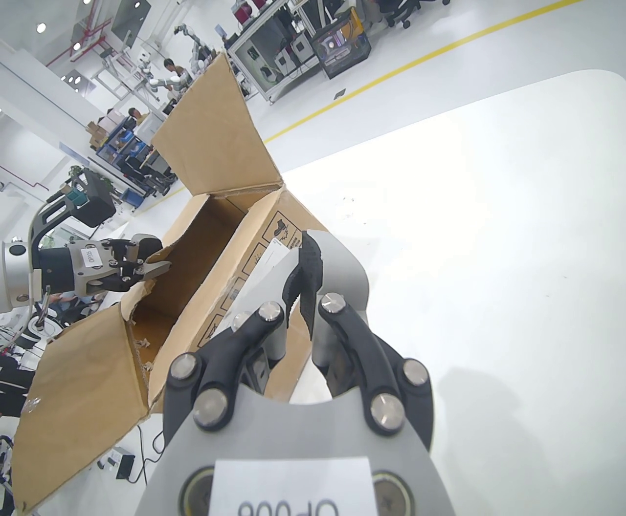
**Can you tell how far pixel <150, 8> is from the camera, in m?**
4.279 m

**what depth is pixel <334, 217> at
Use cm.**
41.5 cm

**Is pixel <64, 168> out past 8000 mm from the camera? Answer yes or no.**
no

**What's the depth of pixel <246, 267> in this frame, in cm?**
22.2 cm

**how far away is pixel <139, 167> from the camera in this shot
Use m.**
4.795 m

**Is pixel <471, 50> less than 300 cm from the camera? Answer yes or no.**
yes

